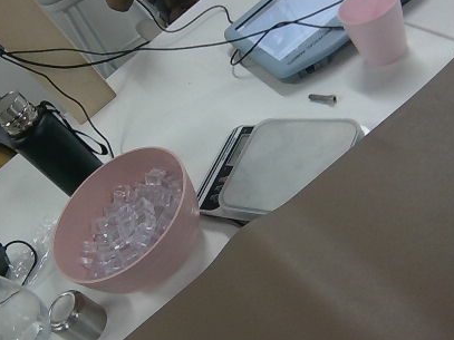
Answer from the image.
<question>How wide does the hand have to open to take the metal cup? (in cm) A rough figure will do. Leave out the unit.</question>
<answer>7</answer>
<question>Compute the depth of the metal cup in camera coordinates. (in cm) A rough figure will do. Leave out the unit.</question>
<answer>62</answer>
